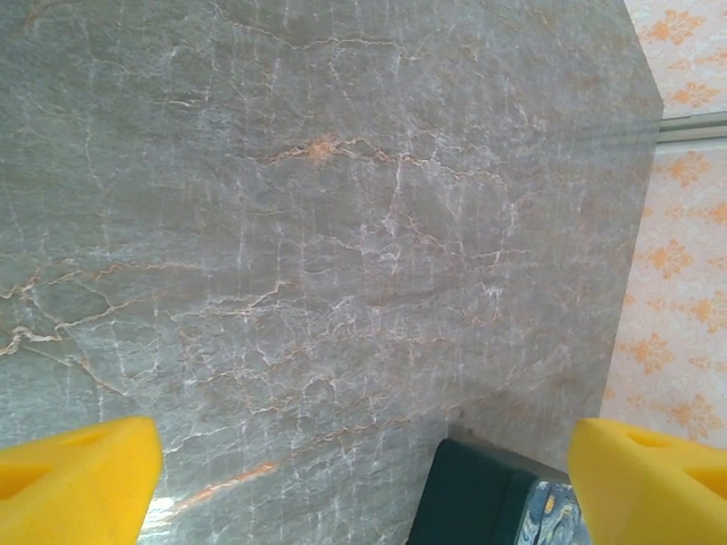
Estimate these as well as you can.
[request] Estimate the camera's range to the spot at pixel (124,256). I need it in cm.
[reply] 17 cm
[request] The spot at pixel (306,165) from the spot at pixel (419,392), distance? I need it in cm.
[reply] 18 cm
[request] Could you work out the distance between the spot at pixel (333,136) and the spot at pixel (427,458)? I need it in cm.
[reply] 24 cm
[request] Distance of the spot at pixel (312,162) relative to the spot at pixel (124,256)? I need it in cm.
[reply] 10 cm
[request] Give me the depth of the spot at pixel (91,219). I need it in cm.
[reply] 16 cm
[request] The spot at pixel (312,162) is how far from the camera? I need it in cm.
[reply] 23 cm
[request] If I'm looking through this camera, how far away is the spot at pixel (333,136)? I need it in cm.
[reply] 24 cm
